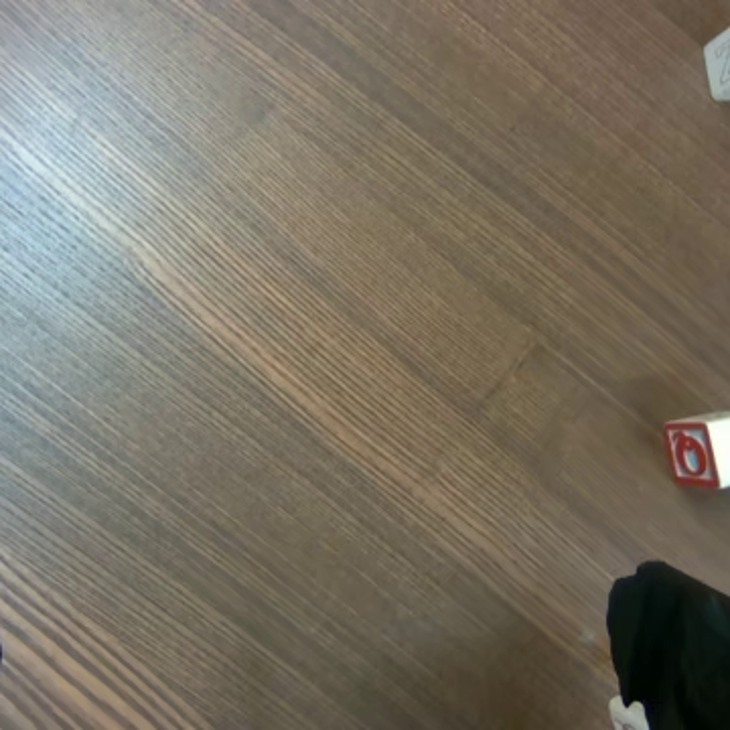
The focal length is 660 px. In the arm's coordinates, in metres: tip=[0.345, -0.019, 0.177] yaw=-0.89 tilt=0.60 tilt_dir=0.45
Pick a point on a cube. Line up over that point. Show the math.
Cube: at (714, 443)
Spot straight below the gripper: (240, 500)
Error right in the image ≈ 0.203 m
Error up in the image ≈ 0.027 m
Image right, in the arm's axes = (cos(yaw), sin(yaw)) = (cos(-0.89), sin(-0.89)) = (0.629, -0.777)
Image up, in the arm's axes = (-sin(yaw), cos(yaw)) = (0.777, 0.629)
Move = error right × image right + error up × image up = 0.203 × (0.629, -0.777) + 0.027 × (0.777, 0.629) = (0.149, -0.141) m
Goal = tip + move = (0.345, -0.019) + (0.149, -0.141) = (0.494, -0.160) m
Length of the move = √(0.149² + (-0.141)²) = 0.205 m
Lined up before the move (within 0.02 m)? 0.205 ≥ 0.02, so no
